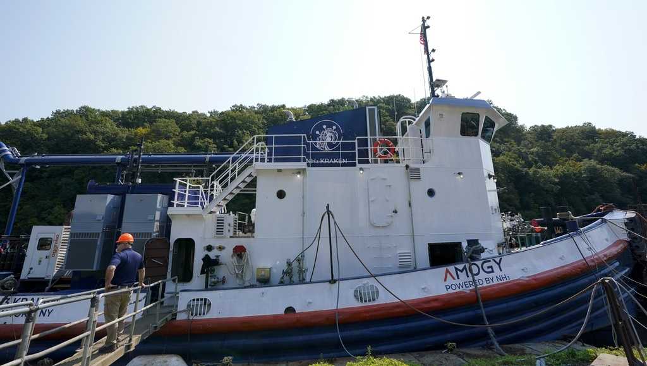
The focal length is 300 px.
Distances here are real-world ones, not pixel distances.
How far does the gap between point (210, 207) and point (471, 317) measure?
5.81 metres

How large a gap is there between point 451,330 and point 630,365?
242 centimetres

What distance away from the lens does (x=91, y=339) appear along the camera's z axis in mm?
3363

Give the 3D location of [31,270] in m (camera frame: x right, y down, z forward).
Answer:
(-8.20, 2.45, 8.49)

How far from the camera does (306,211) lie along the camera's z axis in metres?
7.09

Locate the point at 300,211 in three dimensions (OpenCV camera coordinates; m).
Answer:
(-0.54, 0.67, 7.13)

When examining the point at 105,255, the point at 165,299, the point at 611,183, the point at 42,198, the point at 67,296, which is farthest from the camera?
the point at 611,183

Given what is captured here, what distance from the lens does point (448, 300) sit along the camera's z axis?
5641 mm

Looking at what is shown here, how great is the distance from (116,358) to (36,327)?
10.1 feet

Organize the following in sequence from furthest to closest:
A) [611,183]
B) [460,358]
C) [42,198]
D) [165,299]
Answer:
[611,183], [42,198], [165,299], [460,358]

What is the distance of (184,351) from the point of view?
5520 millimetres

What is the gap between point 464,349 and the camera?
5449 millimetres

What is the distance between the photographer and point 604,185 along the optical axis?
34844mm

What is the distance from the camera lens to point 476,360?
4570mm

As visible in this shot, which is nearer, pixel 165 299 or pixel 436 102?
pixel 165 299

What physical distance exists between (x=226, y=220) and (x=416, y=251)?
4441 millimetres

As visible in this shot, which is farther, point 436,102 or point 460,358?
point 436,102

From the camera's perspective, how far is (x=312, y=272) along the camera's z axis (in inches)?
261

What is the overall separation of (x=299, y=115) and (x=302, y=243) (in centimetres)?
3301

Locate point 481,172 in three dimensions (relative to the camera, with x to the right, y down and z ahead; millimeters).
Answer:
(3969, -270, 7617)

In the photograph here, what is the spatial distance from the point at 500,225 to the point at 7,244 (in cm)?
1482

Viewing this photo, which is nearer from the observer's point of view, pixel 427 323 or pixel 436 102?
pixel 427 323

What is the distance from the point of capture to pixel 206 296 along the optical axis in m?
5.79
